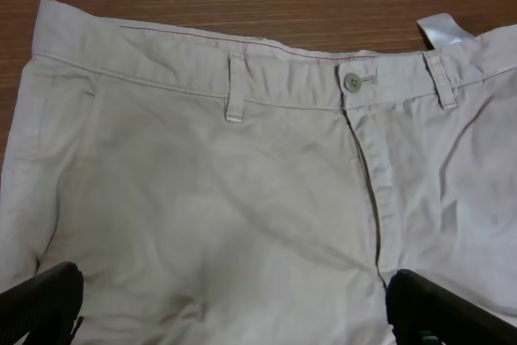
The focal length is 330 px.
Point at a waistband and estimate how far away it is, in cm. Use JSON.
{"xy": [170, 57], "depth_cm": 25.6}
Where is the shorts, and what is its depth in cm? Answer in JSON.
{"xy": [239, 188], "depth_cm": 24.9}
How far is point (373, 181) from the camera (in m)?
0.267
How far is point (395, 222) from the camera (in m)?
0.262
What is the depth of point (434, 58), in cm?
29.9
